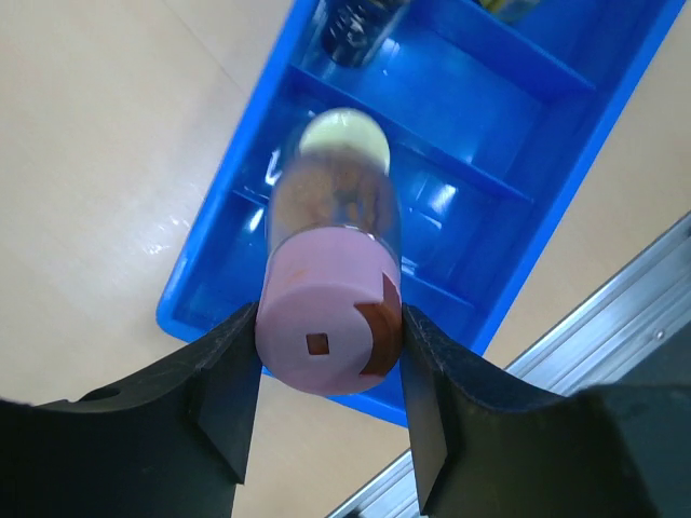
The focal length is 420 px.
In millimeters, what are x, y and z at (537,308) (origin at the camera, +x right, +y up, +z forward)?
(166, -38, 370)

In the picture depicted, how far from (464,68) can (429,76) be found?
2.8cm

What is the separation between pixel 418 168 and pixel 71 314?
0.285 m

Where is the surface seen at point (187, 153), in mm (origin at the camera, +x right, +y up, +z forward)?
(-116, 80, 303)

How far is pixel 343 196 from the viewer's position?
0.507 feet

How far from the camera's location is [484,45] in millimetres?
292

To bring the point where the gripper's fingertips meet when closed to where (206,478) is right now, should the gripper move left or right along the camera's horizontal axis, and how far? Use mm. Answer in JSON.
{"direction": "left", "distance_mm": 22}

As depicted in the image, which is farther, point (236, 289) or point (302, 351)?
point (236, 289)

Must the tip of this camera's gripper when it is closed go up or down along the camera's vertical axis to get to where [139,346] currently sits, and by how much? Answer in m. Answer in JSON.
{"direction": "down", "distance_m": 0.048}

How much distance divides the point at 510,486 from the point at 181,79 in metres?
0.316

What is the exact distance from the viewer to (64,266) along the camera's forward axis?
0.308 metres

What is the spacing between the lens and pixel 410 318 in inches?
4.88

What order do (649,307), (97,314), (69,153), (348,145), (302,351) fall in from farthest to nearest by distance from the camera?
(649,307) → (97,314) → (69,153) → (348,145) → (302,351)

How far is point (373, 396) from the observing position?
0.277 metres

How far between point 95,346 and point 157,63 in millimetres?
215

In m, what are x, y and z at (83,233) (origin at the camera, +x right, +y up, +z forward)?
(-0.193, 0.023, 0.305)

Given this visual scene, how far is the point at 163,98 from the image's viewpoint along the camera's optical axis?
29.2cm

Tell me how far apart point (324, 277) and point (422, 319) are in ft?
0.103

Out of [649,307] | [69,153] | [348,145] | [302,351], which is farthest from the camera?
[649,307]

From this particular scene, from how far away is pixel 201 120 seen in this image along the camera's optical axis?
11.76 inches

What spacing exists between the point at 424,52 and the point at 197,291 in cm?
23.7

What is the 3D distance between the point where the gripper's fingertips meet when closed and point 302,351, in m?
0.026

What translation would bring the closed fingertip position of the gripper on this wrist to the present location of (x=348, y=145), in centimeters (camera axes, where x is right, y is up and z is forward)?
(0.6, 7.0, 4.1)

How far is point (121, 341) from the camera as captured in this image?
0.326 meters

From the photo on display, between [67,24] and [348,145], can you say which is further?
[67,24]

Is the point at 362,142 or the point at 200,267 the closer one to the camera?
the point at 362,142

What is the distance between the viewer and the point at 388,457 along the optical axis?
38.4 cm
